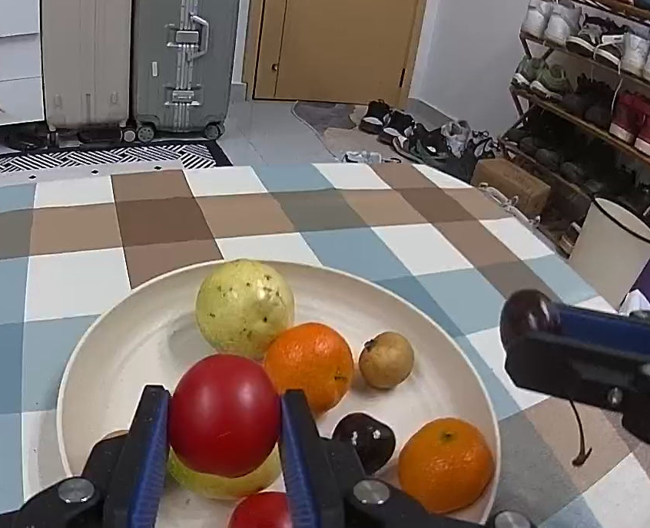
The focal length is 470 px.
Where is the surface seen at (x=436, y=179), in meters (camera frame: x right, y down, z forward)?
(0.149, -0.110, 0.604)

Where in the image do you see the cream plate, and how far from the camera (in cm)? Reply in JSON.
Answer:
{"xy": [429, 328], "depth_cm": 29.8}

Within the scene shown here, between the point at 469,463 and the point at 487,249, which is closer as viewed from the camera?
the point at 469,463

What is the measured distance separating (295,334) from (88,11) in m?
1.824

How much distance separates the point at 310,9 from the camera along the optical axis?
2485 millimetres

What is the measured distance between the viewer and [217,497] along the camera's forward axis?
0.608ft

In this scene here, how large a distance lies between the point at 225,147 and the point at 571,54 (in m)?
1.543

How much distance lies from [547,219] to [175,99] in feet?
5.503

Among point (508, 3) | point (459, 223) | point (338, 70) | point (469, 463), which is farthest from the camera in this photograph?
point (338, 70)

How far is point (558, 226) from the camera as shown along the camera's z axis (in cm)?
178.9

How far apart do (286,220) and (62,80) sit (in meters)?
1.679

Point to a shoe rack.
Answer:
(614, 51)

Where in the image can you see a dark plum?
[364, 440]

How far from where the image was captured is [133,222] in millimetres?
378

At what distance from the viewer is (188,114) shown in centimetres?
199.6

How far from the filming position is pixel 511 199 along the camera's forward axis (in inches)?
69.17

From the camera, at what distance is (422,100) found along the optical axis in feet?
10.246

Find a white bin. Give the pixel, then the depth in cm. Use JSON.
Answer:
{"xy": [614, 251], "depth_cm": 129.3}

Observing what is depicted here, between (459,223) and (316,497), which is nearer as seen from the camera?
(316,497)

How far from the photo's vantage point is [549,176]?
6.006 feet

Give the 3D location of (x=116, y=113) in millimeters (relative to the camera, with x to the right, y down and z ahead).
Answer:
(-873, -663, 1824)
